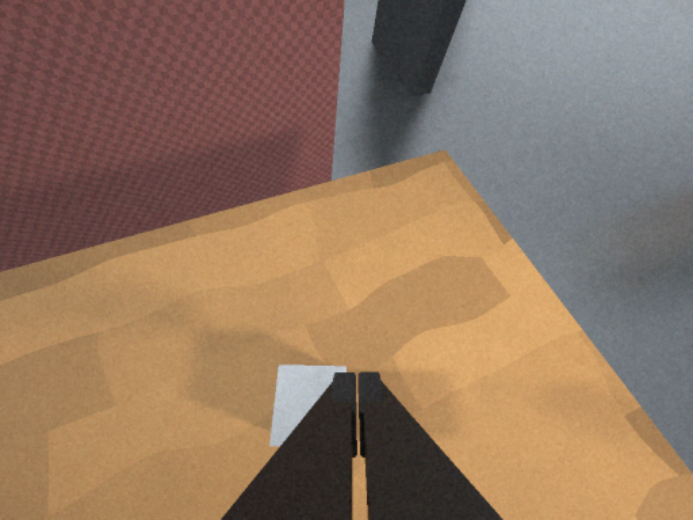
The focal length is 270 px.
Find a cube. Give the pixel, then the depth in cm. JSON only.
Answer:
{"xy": [298, 396], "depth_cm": 16.2}

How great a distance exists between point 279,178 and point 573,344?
0.670 meters

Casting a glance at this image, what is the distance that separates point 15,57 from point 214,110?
235 millimetres

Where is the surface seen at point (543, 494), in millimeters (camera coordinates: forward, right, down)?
(189, 136, 162)

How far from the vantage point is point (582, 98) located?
1878 millimetres

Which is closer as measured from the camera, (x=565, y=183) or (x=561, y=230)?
(x=561, y=230)

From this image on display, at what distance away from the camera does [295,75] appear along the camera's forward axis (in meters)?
0.505

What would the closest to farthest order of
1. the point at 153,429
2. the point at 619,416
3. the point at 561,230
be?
the point at 153,429
the point at 619,416
the point at 561,230

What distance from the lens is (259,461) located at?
0.593 feet

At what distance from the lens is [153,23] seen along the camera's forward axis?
0.369 m

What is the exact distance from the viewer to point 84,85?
0.394 m

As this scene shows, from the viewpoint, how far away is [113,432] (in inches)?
7.06

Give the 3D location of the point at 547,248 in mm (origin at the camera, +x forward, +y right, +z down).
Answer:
(1302, 957, -55)

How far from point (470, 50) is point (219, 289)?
255.8 centimetres

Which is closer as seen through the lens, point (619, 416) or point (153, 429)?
point (153, 429)

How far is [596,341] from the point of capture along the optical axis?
44.25 inches

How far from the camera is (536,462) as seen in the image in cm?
19.6

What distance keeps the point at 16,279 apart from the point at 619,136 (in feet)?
8.632
